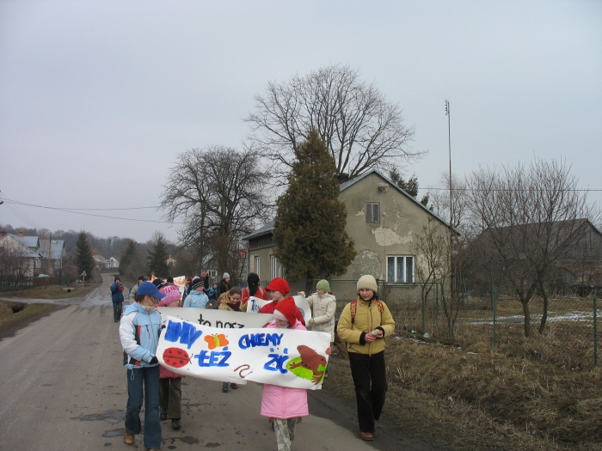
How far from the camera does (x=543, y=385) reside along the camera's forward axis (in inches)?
286

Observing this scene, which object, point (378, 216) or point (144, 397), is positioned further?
point (378, 216)

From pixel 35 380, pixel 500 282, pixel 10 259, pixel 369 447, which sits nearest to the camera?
pixel 369 447

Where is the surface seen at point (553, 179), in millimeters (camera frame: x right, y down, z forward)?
(5545, -1001, 11023)

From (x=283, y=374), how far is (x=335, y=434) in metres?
1.41

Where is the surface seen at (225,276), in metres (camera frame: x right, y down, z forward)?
(-1.86, 1.25, 12.38)

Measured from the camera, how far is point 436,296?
42.9ft

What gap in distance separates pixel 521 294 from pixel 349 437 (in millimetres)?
6740

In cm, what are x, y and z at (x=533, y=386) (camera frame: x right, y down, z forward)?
(330, 228, 712)

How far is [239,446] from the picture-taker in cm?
580

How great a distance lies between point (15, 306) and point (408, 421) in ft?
101

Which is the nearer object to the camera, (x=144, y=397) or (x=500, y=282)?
(x=144, y=397)

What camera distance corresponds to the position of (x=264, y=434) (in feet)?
20.8

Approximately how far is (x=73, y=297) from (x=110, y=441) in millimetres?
41520

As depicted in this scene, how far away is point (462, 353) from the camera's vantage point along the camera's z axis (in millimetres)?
9938

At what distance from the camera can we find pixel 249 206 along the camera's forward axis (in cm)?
4994

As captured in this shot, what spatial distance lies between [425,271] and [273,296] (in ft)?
62.3

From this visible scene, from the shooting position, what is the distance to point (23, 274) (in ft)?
177

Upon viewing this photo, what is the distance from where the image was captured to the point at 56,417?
6.70 m

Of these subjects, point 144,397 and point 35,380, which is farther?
point 35,380

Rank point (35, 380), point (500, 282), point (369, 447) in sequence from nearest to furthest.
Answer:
1. point (369, 447)
2. point (35, 380)
3. point (500, 282)

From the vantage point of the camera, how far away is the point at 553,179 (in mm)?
11023

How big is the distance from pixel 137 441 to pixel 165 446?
0.36 m
